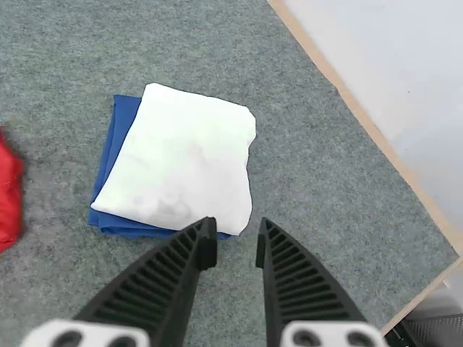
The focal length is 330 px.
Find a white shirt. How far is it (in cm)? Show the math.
Pixel: (181, 170)
Edge pixels: (166, 227), (201, 95)
Apparent size = sqrt((201 - 166)**2 + (227 - 95)**2) = 137 px
Real size ~ 13.5 cm
Depth = focal length * real size / apparent size = 330 * 13.5 / 137 = 32.5 cm
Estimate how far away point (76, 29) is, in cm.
36.0
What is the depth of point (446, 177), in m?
0.40
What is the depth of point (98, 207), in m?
0.27
